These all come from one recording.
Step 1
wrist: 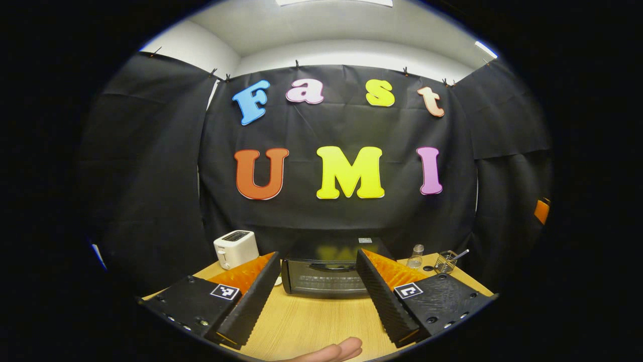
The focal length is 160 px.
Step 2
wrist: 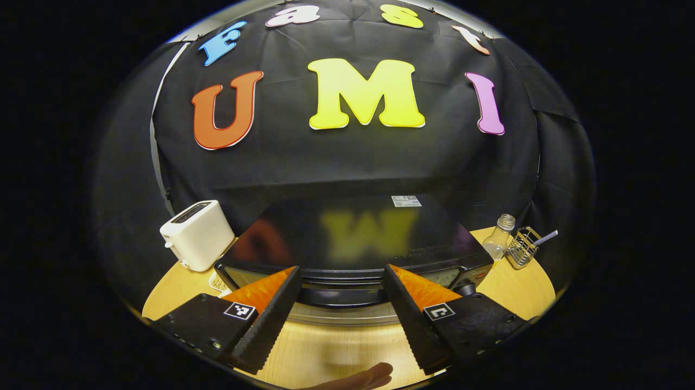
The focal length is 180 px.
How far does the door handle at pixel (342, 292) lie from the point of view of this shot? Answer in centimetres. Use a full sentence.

The door handle at pixel (342, 292) is at a depth of 13.3 cm.

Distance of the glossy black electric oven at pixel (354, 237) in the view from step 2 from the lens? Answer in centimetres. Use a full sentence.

The z-distance from the camera to the glossy black electric oven at pixel (354, 237) in the view from step 2 is 19.0 cm.

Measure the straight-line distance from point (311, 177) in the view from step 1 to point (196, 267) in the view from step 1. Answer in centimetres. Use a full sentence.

The vector from point (311, 177) in the view from step 1 to point (196, 267) in the view from step 1 has a length of 90.6 cm.

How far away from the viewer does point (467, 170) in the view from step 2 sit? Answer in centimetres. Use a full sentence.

The distance between the camera and point (467, 170) in the view from step 2 comes out to 45.4 cm.

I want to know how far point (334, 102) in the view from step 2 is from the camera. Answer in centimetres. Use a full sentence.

Point (334, 102) in the view from step 2 is at a depth of 40.4 cm.

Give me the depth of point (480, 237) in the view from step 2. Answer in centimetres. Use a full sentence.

The z-distance from the camera to point (480, 237) in the view from step 2 is 40.5 cm.

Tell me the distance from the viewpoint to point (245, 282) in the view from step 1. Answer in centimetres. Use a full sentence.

The range from the camera to point (245, 282) in the view from step 1 is 8.0 cm.

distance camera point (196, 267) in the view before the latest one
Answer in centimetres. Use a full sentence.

Point (196, 267) in the view before the latest one sits 59.6 cm from the camera.

